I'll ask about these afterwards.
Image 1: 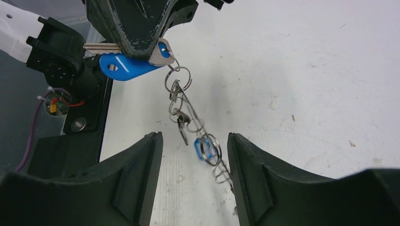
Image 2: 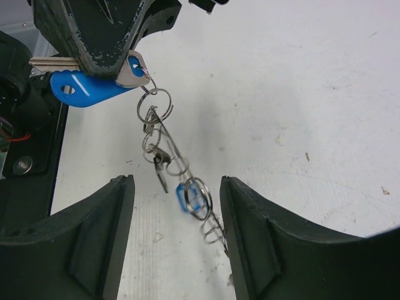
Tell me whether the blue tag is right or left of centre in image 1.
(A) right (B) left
B
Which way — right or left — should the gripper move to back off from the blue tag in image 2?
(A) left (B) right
B
